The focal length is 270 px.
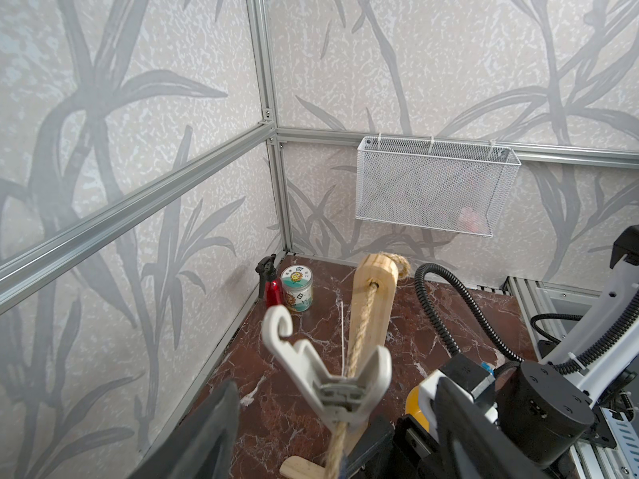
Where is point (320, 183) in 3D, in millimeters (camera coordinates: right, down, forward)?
(8, -162, 830)

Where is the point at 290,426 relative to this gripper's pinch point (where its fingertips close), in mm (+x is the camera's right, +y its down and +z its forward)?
(-60, 283, 423)

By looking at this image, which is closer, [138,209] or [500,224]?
[138,209]

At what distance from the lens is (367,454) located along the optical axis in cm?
21.9

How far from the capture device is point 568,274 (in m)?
0.732

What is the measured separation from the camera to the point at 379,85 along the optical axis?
64.0cm

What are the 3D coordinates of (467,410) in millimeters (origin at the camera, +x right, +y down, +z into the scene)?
(42, 45, 73)

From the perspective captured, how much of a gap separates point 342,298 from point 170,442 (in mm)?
708

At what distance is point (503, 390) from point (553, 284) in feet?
2.425

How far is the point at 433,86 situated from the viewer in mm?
604

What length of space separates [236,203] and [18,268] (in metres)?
0.423

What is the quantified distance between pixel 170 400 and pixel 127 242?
32.5 cm

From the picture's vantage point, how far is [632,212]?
0.603m

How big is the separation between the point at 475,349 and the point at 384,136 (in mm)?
541

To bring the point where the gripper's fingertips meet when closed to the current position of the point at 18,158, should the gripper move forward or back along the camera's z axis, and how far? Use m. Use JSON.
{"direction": "forward", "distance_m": 0.213}

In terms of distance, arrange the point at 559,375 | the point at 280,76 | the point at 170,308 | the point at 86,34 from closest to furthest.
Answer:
the point at 559,375, the point at 86,34, the point at 170,308, the point at 280,76

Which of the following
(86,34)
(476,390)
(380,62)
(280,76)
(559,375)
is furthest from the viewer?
(280,76)

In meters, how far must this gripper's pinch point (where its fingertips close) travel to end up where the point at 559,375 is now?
0.280

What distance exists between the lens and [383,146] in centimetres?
68.1

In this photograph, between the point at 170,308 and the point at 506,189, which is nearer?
the point at 170,308

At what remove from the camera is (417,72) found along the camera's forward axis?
599 mm

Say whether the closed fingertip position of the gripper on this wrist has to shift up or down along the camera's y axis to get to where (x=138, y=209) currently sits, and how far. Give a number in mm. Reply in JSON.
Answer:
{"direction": "up", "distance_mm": 91}

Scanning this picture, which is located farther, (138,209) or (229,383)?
(138,209)

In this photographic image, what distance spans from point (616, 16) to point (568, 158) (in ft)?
0.793

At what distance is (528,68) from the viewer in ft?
1.746

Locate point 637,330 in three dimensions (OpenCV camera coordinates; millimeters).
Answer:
(308, 83, 239)

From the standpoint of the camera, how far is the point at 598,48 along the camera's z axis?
19.02 inches
